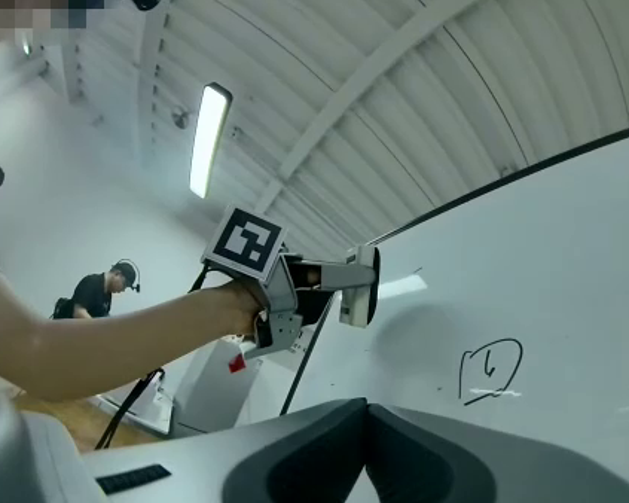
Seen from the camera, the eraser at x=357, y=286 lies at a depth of 10 in.
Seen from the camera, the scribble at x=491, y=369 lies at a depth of 5 in.
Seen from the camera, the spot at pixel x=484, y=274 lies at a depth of 8 in.
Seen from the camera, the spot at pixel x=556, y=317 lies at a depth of 4 in.
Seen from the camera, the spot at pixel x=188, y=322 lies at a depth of 8 in.
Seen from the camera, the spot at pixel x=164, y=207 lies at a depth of 108 in.
